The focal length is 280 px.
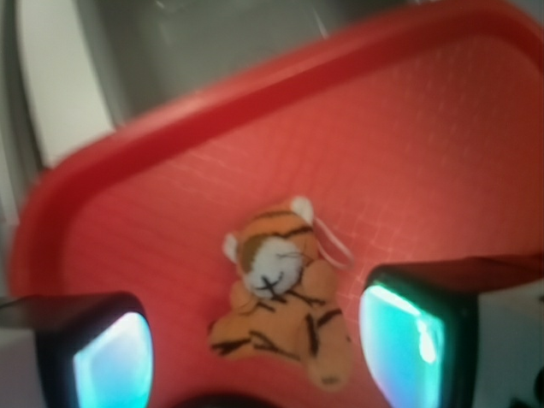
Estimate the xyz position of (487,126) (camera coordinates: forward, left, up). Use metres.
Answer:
(0.128, -0.101, 0.036)

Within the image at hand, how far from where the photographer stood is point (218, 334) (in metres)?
0.10

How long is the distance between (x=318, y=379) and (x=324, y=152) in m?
0.09

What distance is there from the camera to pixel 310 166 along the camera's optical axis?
128 mm

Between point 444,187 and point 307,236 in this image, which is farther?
point 444,187

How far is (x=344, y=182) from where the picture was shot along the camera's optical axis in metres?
0.13

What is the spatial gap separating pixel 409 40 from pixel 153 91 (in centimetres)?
12.9

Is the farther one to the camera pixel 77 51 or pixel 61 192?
pixel 77 51

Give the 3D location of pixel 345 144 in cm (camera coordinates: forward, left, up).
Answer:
(12.9, -3.4, 2.7)

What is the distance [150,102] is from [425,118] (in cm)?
13.5

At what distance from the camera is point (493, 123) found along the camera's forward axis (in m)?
0.13

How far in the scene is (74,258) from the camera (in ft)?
0.41

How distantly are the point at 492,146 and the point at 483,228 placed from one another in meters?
0.04

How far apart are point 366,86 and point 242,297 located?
0.358 feet

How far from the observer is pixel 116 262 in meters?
0.12

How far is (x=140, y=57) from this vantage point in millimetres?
147

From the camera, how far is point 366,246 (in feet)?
0.40

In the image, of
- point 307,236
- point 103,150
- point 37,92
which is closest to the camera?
point 307,236

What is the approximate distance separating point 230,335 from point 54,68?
0.17 meters

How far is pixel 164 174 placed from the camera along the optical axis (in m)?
0.13

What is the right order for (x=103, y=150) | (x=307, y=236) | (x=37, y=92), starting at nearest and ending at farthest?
(x=307, y=236) < (x=103, y=150) < (x=37, y=92)

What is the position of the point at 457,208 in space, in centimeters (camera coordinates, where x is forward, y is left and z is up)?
(12.4, -8.2, -0.2)
